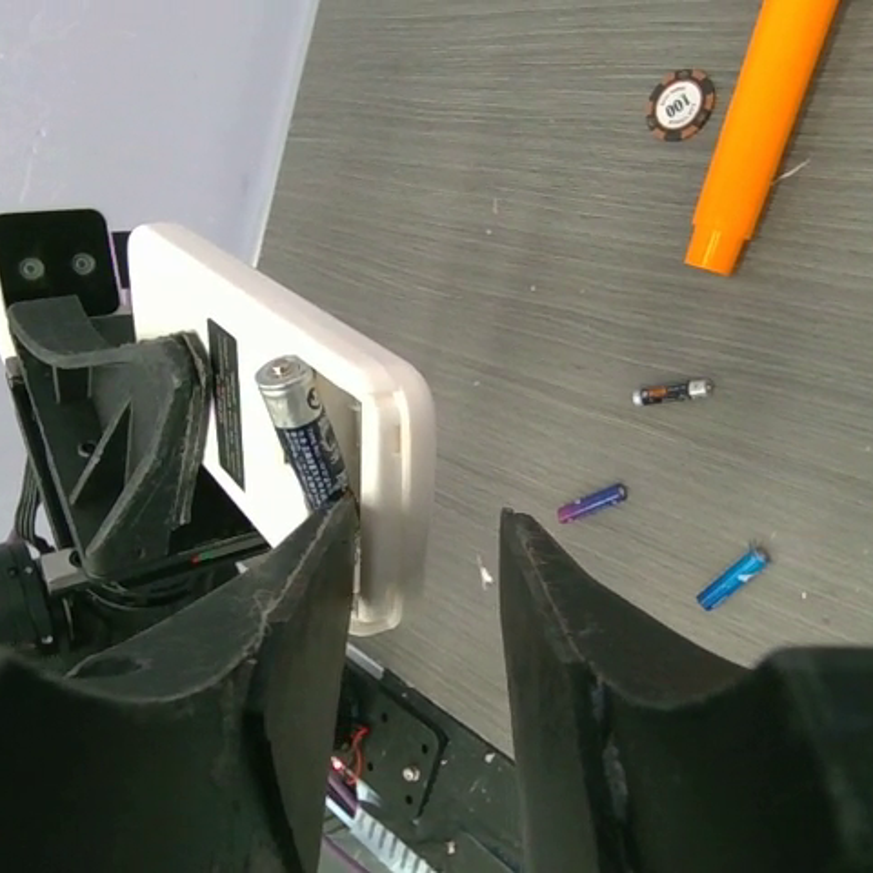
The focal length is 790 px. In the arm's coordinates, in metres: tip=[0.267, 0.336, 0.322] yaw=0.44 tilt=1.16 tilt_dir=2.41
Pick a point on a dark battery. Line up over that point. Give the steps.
Dark battery: pixel (288, 381)
Where the gripper would land: (422, 527)
Error right in the picture ≈ -0.007 m
Error up in the picture ≈ 0.025 m
Picture right, in the arm's axes = (cos(yaw), sin(yaw)) = (cos(0.44), sin(0.44)) = (0.905, 0.426)
Picture up, in the arm's axes = (-sin(yaw), cos(yaw)) = (-0.426, 0.905)
Move = error right × picture right + error up × picture up = -0.007 × (0.905, 0.426) + 0.025 × (-0.426, 0.905) = (-0.017, 0.020) m
New position = tip + move = (0.267, 0.336) + (-0.017, 0.020) = (0.250, 0.356) m
Length of the move = √((-0.017)² + 0.020²) = 0.026 m
Already lined up (within 0.02 m)? 0.026 ≥ 0.02, so no
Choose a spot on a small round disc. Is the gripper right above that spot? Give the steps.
Small round disc: pixel (677, 113)
Where the gripper would land: (422, 527)
Error right in the picture ≈ -0.074 m, after correcting for the viewing angle (in raw pixels, the point is right of the landing spot)
Error up in the picture ≈ 0.236 m
Picture right, in the arm's axes = (cos(yaw), sin(yaw)) = (cos(0.44), sin(0.44)) = (0.905, 0.426)
Picture up, in the arm's axes = (-sin(yaw), cos(yaw)) = (-0.426, 0.905)
Move = error right × picture right + error up × picture up = -0.074 × (0.905, 0.426) + 0.236 × (-0.426, 0.905) = (-0.168, 0.182) m
New position = tip + move = (0.267, 0.336) + (-0.168, 0.182) = (0.099, 0.518) m
Length of the move = √((-0.168)² + 0.182²) = 0.248 m
Lined up (within 0.02 m)? 0.248 ≥ 0.02, so no
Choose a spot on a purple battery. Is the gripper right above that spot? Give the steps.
Purple battery: pixel (597, 501)
Where the gripper would land: (422, 527)
Error right in the picture ≈ -0.133 m, after correcting for the viewing angle (in raw pixels, the point is right of the landing spot)
Error up in the picture ≈ 0.020 m
Picture right, in the arm's axes = (cos(yaw), sin(yaw)) = (cos(0.44), sin(0.44)) = (0.905, 0.426)
Picture up, in the arm's axes = (-sin(yaw), cos(yaw)) = (-0.426, 0.905)
Move = error right × picture right + error up × picture up = -0.133 × (0.905, 0.426) + 0.020 × (-0.426, 0.905) = (-0.129, -0.039) m
New position = tip + move = (0.267, 0.336) + (-0.129, -0.039) = (0.138, 0.297) m
Length of the move = √((-0.129)² + (-0.039)²) = 0.135 m
Lined up (within 0.02 m)? 0.135 ≥ 0.02, so no
